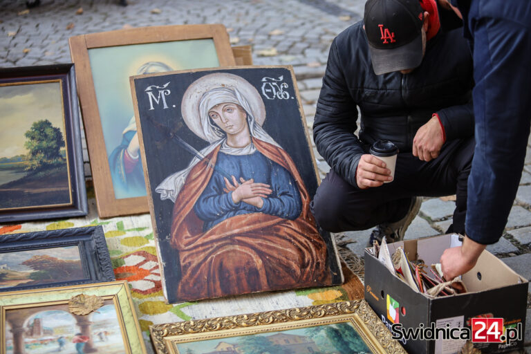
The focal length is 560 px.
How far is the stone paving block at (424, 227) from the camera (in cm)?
291.0
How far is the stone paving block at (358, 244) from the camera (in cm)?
282.0
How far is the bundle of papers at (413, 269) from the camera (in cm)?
201.2
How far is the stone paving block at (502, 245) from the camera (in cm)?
268.8
